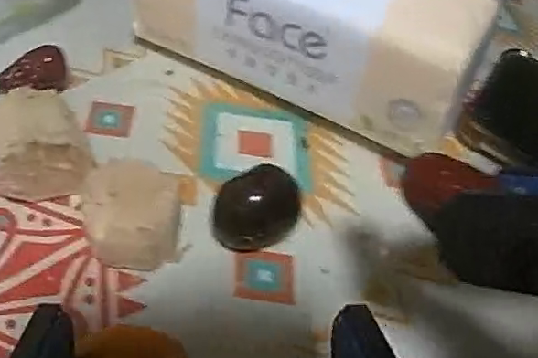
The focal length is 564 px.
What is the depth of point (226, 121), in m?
0.217
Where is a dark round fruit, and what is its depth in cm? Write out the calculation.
Location: (255, 207)
Opposite edges: (211, 230), (301, 188)
Size in pixels = sqrt((301 - 211)**2 + (230 - 188)**2) = 99 px
Real size ~ 3.0 cm
Depth = focal length * real size / size in pixels = 564 * 3.0 / 99 = 17.1 cm
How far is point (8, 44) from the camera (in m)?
0.252
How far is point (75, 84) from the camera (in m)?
0.231
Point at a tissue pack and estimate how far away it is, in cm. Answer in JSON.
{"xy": [314, 17], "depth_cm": 18.0}
